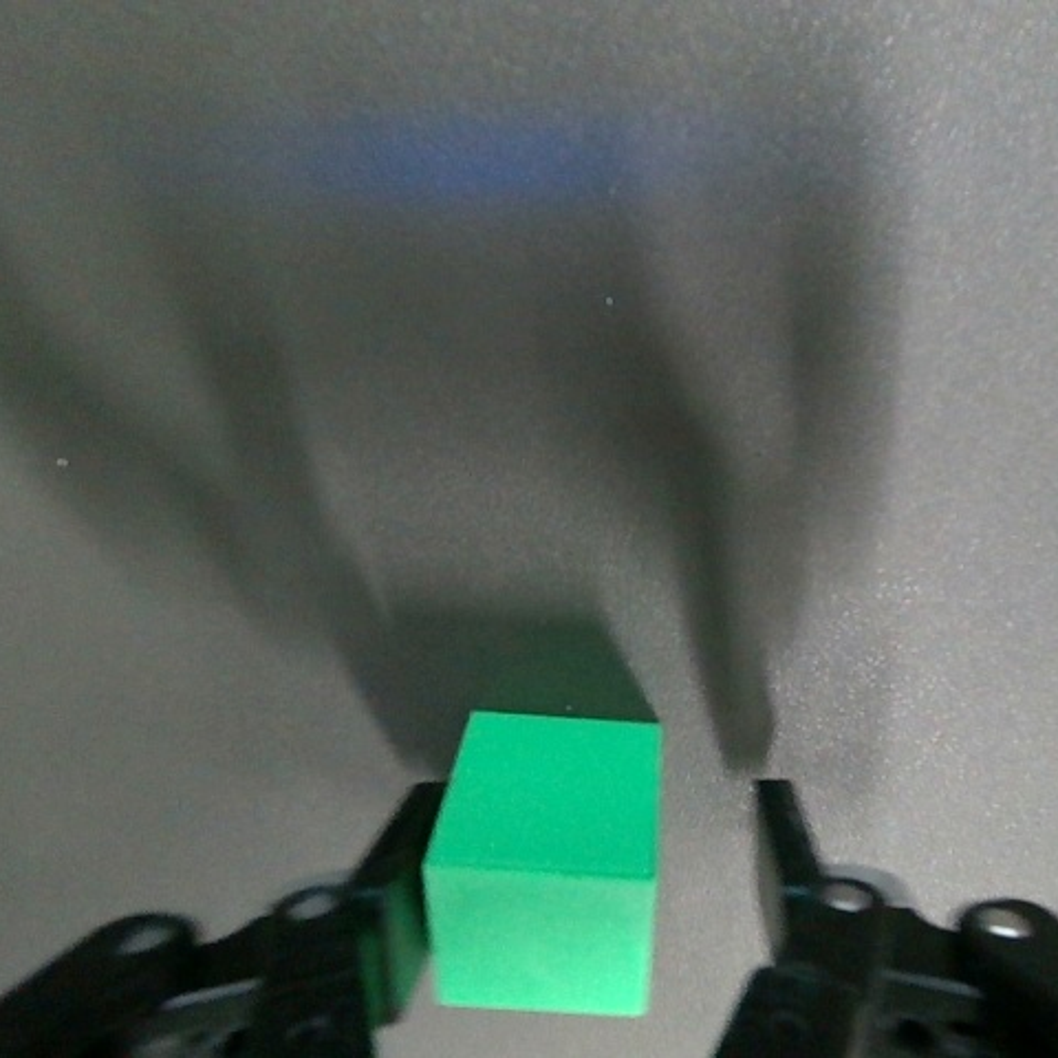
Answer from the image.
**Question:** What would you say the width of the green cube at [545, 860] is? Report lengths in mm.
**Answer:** The green cube at [545, 860]: about 33 mm.

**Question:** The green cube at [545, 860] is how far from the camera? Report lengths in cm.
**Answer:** The green cube at [545, 860] sits about 12.3 cm away.

